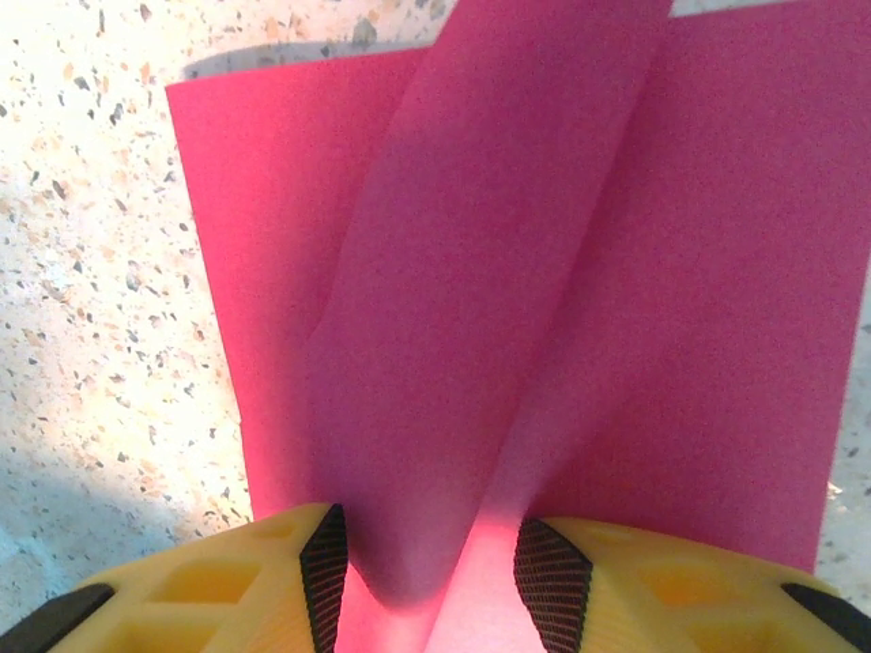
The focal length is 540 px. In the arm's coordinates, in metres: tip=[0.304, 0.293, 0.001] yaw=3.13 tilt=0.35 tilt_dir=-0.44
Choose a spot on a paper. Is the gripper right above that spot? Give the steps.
Paper: pixel (542, 272)
Going straight down, the gripper lands at: (445, 529)
Gap right in the image ≈ 0.015 m
Gap up in the image ≈ 0.047 m
Image right, in the arm's axes = (cos(yaw), sin(yaw)) = (cos(3.13), sin(3.13)) = (-1.000, 0.012)
Image up, in the arm's axes = (-sin(yaw), cos(yaw)) = (-0.012, -1.000)
Move = gap right × image right + gap up × image up = 0.015 × (-1.000, 0.012) + 0.047 × (-0.012, -1.000) = (-0.016, -0.047) m
Target = tip + move = (0.304, 0.293) + (-0.016, -0.047) = (0.288, 0.246) m
Length of the move = √((-0.016)² + (-0.047)²) = 0.050 m
Lined up (within 0.02 m)? 0.050 ≥ 0.02, so no
